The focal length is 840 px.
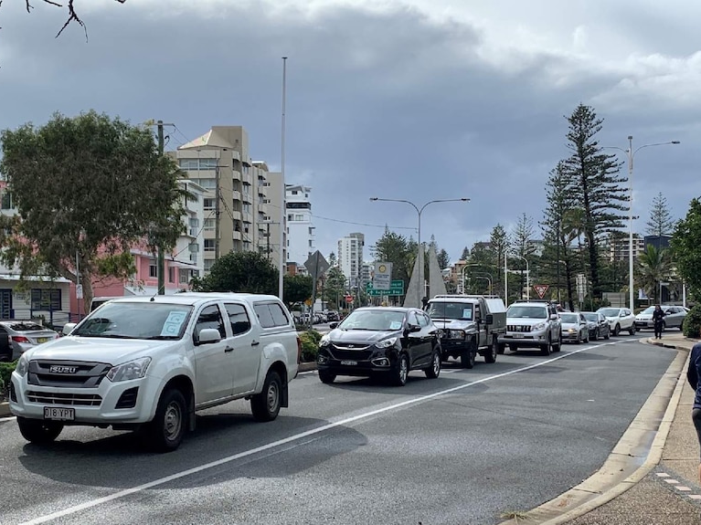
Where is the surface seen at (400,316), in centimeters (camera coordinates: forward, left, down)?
(1913, -114, 122)

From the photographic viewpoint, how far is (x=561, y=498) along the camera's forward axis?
778cm

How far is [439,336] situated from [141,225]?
2219cm

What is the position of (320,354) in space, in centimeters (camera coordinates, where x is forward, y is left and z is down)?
(1806, 65, 197)

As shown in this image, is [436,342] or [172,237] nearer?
[436,342]

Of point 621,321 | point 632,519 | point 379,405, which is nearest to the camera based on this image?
point 632,519

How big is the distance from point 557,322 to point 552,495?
25977 millimetres

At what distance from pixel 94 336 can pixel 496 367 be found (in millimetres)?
16460

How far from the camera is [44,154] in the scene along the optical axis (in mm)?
37879

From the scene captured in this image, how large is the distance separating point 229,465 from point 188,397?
55.8 inches

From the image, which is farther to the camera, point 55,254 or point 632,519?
point 55,254

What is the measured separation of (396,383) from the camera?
17952mm

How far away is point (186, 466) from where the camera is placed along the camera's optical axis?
348 inches

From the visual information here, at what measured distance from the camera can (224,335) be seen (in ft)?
36.6

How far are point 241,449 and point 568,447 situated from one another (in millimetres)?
4097

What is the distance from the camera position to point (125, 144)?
38.4 m

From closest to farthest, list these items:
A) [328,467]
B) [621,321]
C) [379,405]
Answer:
1. [328,467]
2. [379,405]
3. [621,321]

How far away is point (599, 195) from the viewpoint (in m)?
73.6

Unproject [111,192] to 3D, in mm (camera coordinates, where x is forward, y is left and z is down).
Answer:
(38138, 10852, -3188)

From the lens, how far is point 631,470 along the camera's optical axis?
9.25 metres

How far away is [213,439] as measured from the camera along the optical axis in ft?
35.0

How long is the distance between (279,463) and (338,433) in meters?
2.29

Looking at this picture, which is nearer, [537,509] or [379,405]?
[537,509]
